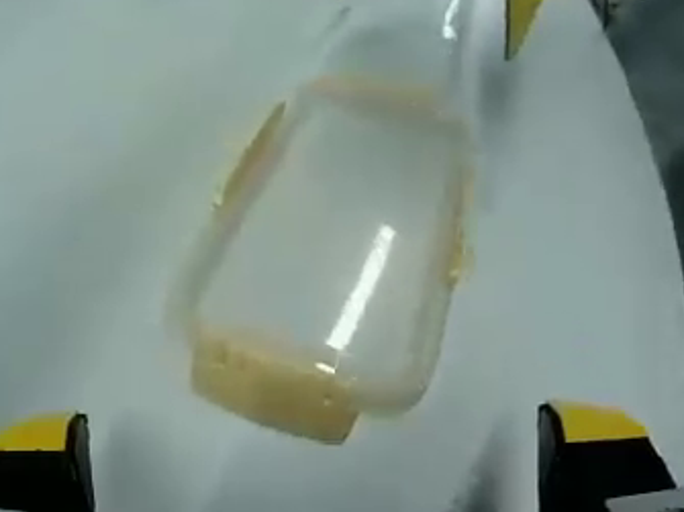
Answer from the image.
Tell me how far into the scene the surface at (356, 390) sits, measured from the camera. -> 6.3 in.
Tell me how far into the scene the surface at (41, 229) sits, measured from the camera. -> 7.1 in.
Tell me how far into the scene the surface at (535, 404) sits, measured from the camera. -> 6.4 in.
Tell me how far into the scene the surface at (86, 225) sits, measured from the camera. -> 7.3 in.
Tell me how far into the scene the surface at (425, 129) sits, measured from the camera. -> 9.7 in.
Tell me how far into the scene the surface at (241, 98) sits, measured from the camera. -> 9.8 in.
